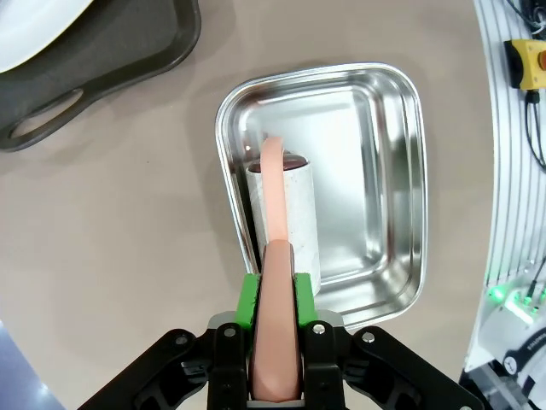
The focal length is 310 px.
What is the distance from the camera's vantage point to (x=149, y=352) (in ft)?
0.29

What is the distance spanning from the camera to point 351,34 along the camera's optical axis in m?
0.20

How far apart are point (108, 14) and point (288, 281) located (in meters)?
0.23

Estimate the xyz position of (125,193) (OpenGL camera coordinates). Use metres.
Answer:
(-0.118, 0.013, -0.232)

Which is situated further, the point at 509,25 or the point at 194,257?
the point at 509,25

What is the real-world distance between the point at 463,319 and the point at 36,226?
474 millimetres

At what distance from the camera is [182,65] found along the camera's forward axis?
20.5 centimetres

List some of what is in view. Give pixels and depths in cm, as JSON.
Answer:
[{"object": "white rectangular block", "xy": [304, 206], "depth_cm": 19.4}]

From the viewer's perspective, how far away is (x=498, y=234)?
44.2cm

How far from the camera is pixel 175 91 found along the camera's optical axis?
0.692 feet

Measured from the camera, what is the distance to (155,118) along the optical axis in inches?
8.51

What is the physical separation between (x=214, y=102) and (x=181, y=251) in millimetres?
124

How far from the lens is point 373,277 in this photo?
258mm

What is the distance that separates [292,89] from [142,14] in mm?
127

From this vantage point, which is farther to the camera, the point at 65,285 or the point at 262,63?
the point at 65,285

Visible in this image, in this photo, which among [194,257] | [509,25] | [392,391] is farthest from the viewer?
[509,25]

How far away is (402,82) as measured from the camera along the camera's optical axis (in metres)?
0.17

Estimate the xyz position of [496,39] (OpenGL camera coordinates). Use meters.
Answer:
(0.349, 0.263, -0.336)
